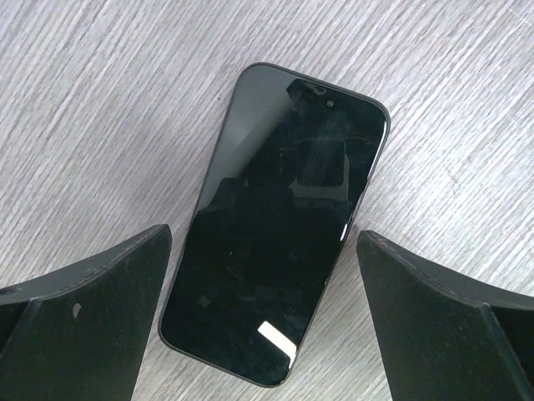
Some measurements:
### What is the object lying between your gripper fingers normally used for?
Making calls and using apps

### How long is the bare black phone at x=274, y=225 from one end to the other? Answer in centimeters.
15.1cm.

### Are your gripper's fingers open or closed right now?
The gripper's fingers are open.

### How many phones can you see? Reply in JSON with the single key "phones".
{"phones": 1}

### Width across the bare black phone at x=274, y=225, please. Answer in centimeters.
7.3cm.

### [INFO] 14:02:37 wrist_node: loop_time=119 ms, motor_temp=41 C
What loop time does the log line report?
The log line reports a loop time of 119 ms.

